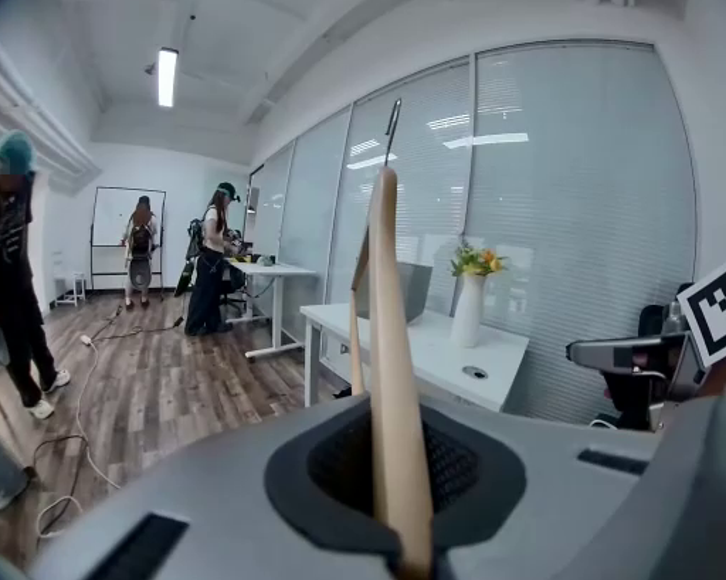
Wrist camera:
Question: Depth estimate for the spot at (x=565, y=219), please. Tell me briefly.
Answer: Close to 66.1 cm.

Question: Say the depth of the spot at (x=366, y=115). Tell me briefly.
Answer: Looks like 151.0 cm.

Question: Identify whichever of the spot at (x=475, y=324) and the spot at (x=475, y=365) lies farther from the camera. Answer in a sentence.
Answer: I'd go with the spot at (x=475, y=324).

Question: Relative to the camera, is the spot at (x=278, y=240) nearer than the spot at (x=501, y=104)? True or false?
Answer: False

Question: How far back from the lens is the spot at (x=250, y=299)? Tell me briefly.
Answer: Around 260.7 cm.

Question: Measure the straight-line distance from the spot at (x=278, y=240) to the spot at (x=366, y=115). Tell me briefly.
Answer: Approximately 175.5 cm.

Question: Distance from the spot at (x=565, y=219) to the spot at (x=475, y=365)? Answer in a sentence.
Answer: It comes to 77.4 cm.

